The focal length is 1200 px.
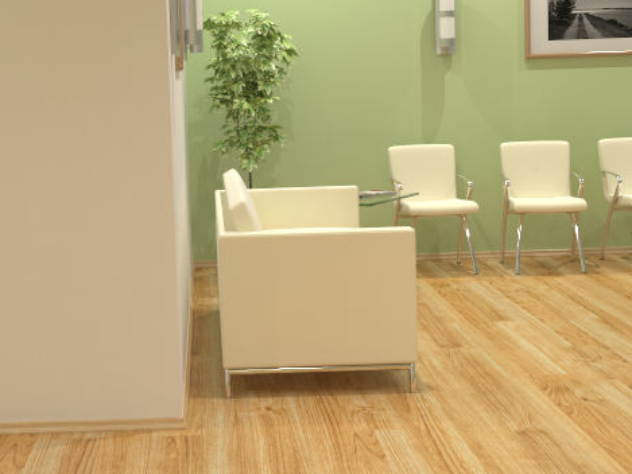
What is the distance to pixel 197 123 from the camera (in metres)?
8.86

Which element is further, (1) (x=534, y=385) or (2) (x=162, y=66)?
(1) (x=534, y=385)

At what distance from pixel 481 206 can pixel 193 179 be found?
85.4 inches

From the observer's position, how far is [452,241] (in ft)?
30.1

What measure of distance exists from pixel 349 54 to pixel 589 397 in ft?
13.7

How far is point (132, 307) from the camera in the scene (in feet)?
16.0

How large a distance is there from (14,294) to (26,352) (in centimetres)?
25

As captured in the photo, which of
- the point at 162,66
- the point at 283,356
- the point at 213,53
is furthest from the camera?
the point at 213,53

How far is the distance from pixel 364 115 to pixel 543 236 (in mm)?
1631

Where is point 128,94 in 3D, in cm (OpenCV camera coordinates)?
(-75, -57, 475)

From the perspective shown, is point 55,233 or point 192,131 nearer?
point 55,233

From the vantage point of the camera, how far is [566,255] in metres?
9.23

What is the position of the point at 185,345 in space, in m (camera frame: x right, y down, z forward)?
(-0.65, 0.54, 5.97)

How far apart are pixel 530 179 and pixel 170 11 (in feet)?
14.3

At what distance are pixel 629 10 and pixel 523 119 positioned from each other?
43.6 inches

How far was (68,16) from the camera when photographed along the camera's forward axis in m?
4.69

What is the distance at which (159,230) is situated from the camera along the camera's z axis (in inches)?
191

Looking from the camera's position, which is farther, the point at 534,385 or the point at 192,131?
the point at 192,131

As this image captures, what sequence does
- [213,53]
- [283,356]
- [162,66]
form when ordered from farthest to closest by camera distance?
[213,53], [283,356], [162,66]

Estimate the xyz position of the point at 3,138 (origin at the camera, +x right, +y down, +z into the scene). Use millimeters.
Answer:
(-1264, -400, 4732)

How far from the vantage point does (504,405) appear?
527cm

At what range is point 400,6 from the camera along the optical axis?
29.2ft

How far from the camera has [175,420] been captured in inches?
195
